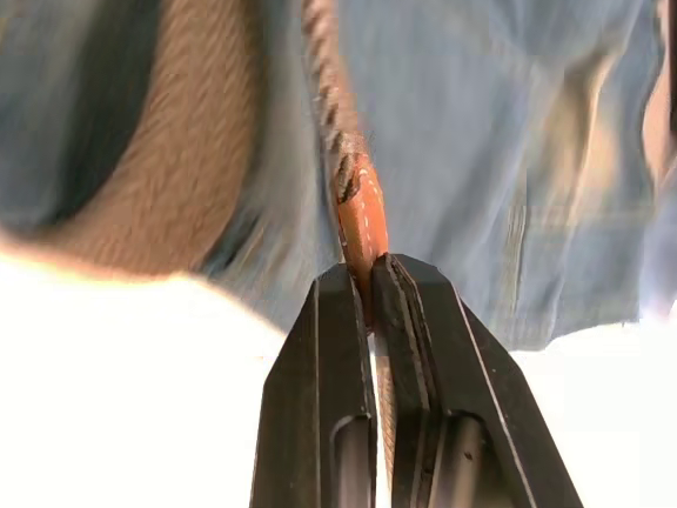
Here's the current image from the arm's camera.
How far away does the point at <62, 468> sit from the point where this was shot in inches? The point at <62, 468> sits about 5.2 inches away.
Can you tell me whether the point at <330, 315> or the point at <276, 33> is closer to the camera? The point at <330, 315> is closer.
Quick sanity check: the point at <129, 9> more than 3 inches out from the camera? yep
Depth estimate for the point at <266, 152>, please. I need it in inches. The point at <266, 152> sits about 5.6 inches away.
please estimate depth for the point at <496, 176>
I need it in inches. The point at <496, 176> sits about 9.9 inches away.
How far away from the viewer does the point at <91, 426> sit in inches? That's 5.3 inches.
